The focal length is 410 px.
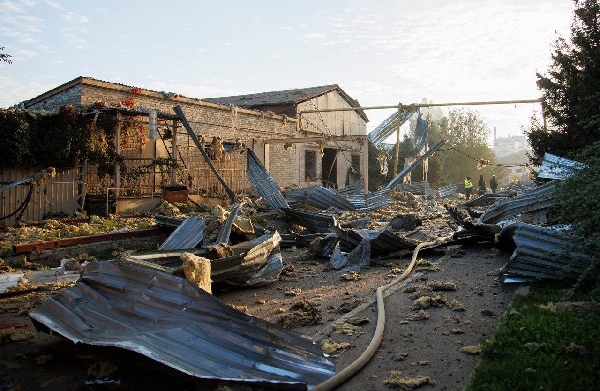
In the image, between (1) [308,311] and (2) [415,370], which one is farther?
(1) [308,311]

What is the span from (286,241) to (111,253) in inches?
147

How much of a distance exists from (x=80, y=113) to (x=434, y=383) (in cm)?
1236

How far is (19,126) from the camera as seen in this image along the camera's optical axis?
10938 mm

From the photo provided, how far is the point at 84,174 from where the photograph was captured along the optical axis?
12625 millimetres

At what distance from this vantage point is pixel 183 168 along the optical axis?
14.7 meters

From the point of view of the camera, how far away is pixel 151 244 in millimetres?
9086

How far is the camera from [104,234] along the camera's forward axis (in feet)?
27.8

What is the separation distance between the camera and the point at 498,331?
3828 millimetres

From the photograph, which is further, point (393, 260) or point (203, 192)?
point (203, 192)

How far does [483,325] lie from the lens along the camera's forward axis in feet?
14.3

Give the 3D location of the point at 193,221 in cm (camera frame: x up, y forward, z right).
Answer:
(-49, 772, -199)

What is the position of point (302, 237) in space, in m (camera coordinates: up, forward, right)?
(-0.96, 9.44, 0.06)

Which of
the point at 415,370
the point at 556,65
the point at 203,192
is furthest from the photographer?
the point at 203,192

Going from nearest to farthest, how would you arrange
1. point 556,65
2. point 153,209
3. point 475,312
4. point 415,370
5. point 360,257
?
point 415,370 < point 475,312 < point 360,257 < point 556,65 < point 153,209

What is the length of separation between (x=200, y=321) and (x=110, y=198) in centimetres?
1022

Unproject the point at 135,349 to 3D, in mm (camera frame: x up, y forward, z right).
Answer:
(-1167, 3133, -1245)

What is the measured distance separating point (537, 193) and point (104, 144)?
39.0 feet

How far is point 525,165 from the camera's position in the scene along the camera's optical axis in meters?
11.4

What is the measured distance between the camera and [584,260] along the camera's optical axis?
3.47m

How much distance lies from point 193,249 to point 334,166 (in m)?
21.7

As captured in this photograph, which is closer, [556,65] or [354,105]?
[556,65]

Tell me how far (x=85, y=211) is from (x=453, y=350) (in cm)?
1153
